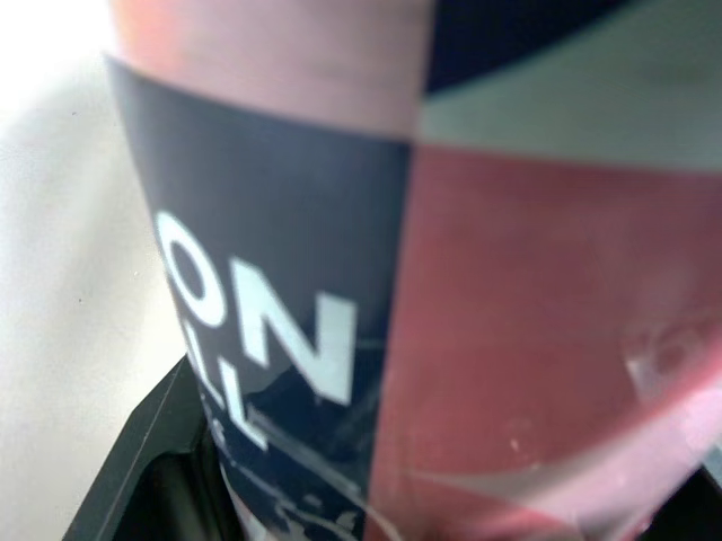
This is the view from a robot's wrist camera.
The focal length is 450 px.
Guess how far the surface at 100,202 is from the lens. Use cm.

14.3 cm

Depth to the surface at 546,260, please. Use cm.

4.5 cm

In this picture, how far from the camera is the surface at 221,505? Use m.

0.067 m

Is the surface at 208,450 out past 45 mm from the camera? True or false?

true

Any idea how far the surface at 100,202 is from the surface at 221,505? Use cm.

11.5 cm

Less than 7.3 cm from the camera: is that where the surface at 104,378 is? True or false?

false

